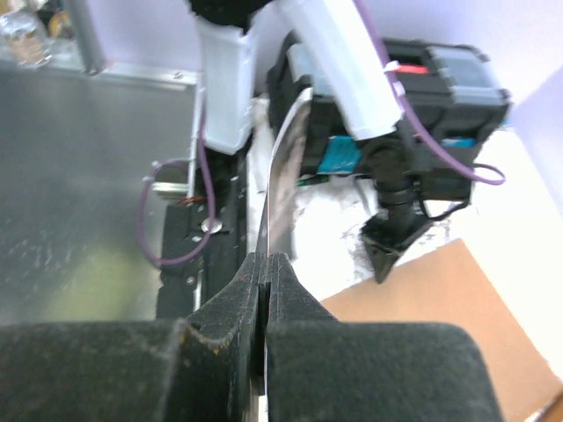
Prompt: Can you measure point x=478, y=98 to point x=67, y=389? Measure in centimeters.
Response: approx. 69.8 centimeters

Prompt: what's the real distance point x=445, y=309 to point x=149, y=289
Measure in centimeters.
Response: approx. 51.1 centimeters

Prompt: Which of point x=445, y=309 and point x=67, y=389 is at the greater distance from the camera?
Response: point x=445, y=309

